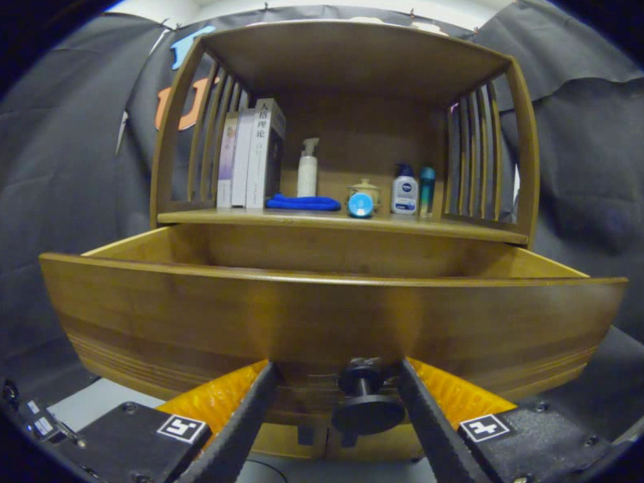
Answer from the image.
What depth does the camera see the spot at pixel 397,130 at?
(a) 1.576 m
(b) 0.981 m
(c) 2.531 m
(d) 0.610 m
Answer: (d)
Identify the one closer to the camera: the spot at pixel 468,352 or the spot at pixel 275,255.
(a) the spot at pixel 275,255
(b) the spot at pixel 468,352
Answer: (b)
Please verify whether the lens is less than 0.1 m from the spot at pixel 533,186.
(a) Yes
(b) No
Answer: (b)
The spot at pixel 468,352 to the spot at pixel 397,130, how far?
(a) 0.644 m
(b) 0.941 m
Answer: (a)
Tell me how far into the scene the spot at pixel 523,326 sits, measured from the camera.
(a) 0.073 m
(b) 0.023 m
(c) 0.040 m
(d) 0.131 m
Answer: (d)
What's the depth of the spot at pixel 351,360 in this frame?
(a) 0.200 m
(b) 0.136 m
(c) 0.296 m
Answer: (b)
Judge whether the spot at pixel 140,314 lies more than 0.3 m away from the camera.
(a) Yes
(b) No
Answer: (b)
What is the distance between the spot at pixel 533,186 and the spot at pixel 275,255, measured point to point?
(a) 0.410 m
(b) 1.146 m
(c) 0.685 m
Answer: (a)
